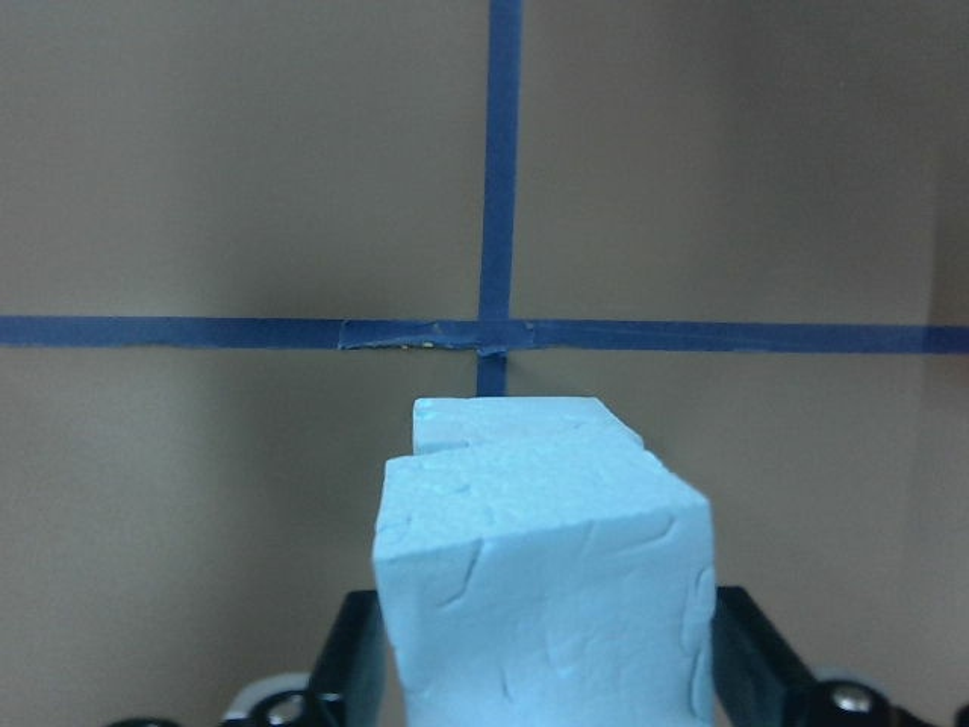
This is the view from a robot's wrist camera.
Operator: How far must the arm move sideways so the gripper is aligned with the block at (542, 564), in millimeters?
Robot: left 2 millimetres
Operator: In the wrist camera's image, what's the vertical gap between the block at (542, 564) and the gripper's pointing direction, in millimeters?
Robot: up 24 millimetres
